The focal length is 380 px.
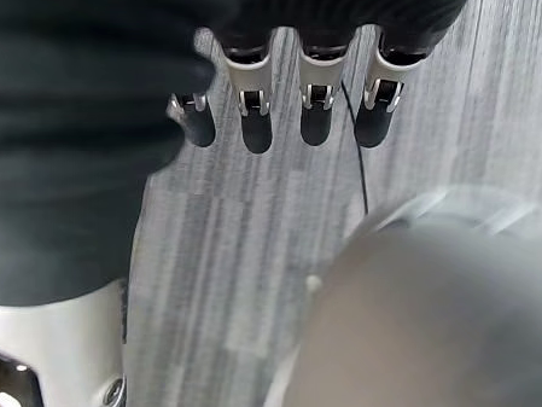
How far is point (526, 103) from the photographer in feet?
1.967

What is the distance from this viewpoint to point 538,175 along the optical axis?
1.922 feet

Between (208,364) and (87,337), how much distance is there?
61.1cm

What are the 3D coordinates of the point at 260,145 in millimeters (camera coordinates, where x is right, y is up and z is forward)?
(-6, 30, 204)

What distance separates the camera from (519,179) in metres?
0.589

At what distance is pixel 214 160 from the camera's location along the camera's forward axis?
26.53 inches

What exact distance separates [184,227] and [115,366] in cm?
59.2

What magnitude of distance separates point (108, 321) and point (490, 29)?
0.713 m

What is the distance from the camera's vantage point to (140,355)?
64.9 centimetres

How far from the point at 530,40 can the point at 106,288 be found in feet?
2.372

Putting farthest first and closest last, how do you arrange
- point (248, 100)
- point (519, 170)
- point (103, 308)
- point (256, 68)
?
point (519, 170)
point (248, 100)
point (256, 68)
point (103, 308)

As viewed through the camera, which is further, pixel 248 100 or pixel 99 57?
pixel 248 100

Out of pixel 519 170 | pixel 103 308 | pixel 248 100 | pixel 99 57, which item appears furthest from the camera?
pixel 519 170

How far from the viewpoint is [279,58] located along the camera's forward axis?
0.677 m

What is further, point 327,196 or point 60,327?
point 327,196

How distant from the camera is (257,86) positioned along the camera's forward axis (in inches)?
5.98

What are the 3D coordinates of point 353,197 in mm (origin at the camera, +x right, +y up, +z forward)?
(130, 9, 625)

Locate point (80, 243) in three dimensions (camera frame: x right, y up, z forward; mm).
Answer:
(-31, -7, 61)

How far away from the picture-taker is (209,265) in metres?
0.651

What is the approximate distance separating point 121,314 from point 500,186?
2.072 ft

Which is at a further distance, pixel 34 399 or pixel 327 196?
pixel 327 196

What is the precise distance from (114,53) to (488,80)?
2.225 ft

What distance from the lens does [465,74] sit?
2.032 feet
